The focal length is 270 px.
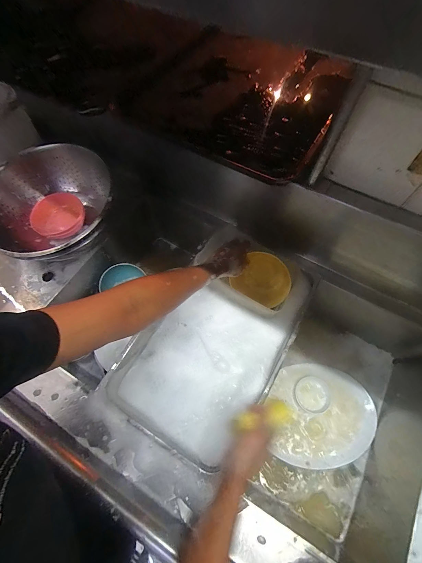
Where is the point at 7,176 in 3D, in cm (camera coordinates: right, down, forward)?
(-51.6, -26.5, 67.7)

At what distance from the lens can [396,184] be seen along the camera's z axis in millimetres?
501

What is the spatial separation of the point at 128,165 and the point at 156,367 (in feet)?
1.909

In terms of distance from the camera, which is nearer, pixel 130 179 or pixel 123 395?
pixel 123 395

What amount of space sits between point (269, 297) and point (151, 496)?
50.0cm

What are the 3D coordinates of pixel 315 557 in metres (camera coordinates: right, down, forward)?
(0.185, 0.488, 0.472)

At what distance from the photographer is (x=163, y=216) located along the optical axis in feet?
2.941

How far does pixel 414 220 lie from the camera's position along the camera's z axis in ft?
1.746

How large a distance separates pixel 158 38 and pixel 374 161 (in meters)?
0.652

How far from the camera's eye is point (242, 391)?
58.7cm

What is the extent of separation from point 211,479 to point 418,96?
0.725m

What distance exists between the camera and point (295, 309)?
66.3cm

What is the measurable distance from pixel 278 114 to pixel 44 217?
0.640 metres

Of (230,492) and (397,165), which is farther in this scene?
(397,165)

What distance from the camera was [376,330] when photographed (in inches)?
30.77

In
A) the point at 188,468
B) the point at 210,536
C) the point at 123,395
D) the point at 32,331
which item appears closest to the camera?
the point at 32,331

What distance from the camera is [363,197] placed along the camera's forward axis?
555 mm

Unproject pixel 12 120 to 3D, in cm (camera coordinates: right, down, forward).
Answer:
(-54.2, -43.9, 72.6)

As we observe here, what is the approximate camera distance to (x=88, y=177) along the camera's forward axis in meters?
0.750

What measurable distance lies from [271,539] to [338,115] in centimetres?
73.3

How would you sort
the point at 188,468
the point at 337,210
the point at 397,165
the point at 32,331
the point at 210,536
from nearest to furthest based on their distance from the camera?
the point at 32,331
the point at 210,536
the point at 397,165
the point at 188,468
the point at 337,210

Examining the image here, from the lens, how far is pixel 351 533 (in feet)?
2.067

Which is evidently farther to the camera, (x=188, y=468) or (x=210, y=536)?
(x=188, y=468)
